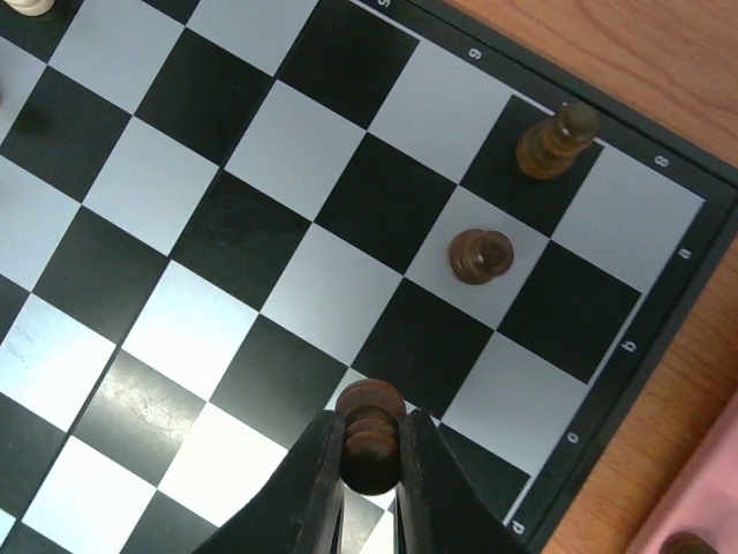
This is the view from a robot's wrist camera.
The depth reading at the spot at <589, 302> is 133 mm.
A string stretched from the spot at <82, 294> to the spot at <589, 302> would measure 154 mm.
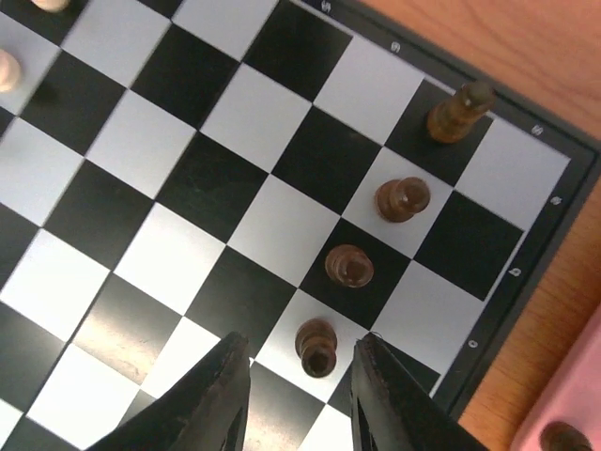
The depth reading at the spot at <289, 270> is 139 mm.
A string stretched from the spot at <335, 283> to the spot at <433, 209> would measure 47 mm.
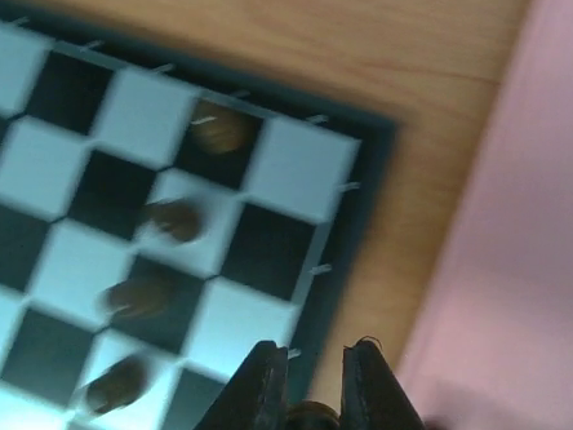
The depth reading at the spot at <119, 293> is 166 mm.
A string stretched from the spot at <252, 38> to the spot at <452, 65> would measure 84 mm.
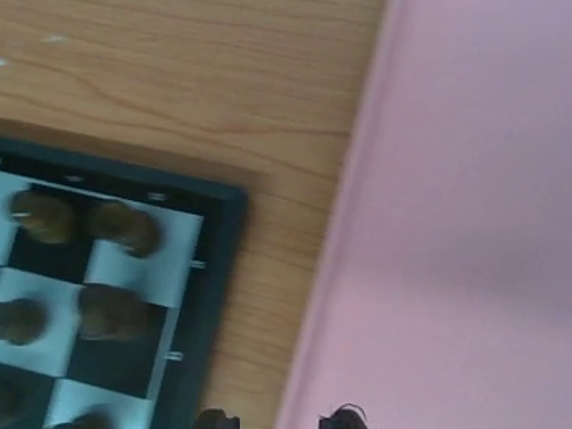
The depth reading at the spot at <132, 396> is 205 mm.
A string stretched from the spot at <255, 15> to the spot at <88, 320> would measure 134 mm.
